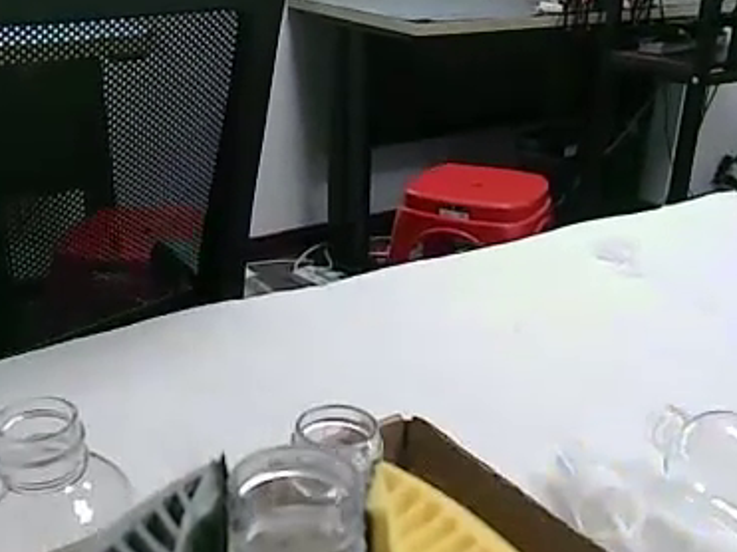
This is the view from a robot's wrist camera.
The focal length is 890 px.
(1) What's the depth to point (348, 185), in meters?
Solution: 2.31m
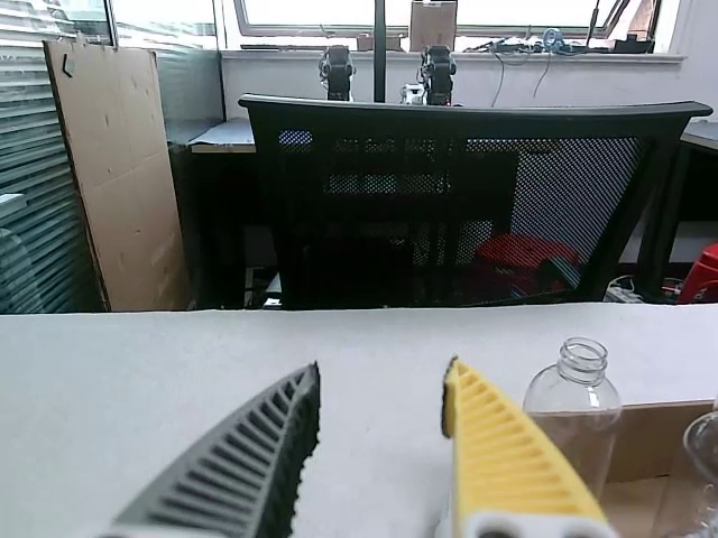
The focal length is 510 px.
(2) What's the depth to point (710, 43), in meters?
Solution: 1.93m
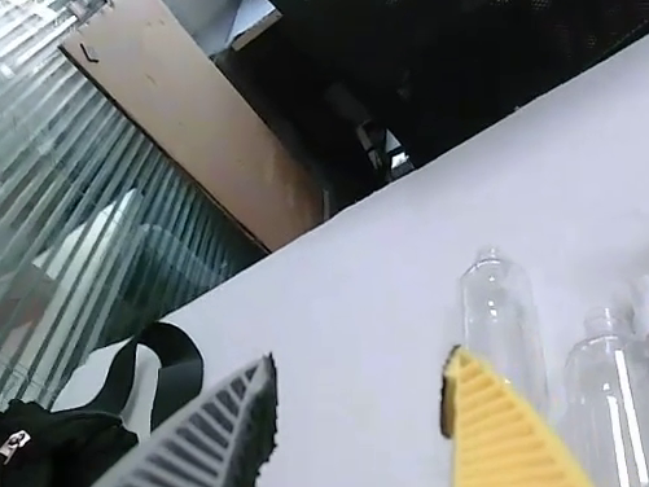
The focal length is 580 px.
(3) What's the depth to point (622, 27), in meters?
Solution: 0.60m
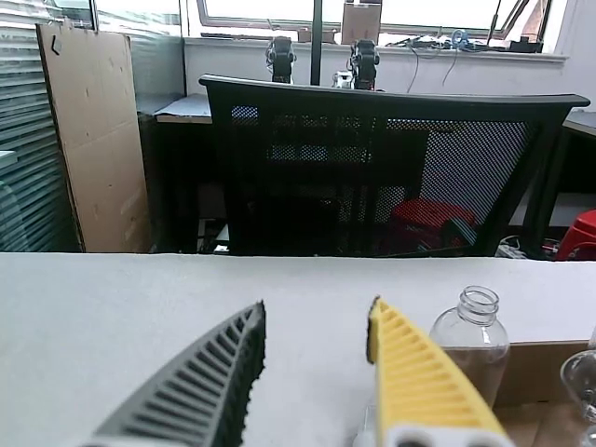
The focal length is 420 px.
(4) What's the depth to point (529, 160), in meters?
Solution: 0.57m
